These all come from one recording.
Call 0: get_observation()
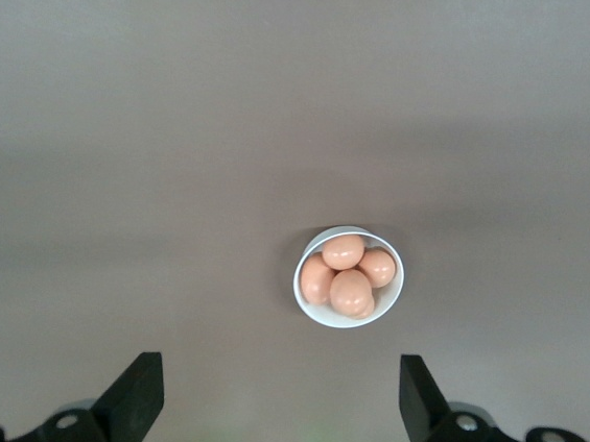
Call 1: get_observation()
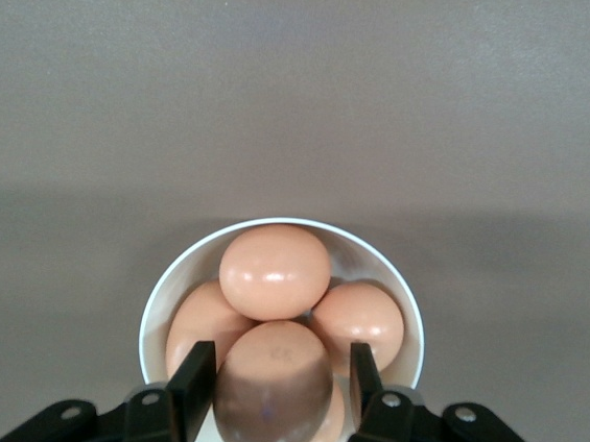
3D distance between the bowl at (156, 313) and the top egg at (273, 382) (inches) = 2.5
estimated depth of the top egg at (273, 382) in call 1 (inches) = 5.4
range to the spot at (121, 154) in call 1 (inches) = 7.7
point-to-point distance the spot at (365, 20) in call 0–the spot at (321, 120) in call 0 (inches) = 4.0
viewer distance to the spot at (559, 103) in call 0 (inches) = 16.4
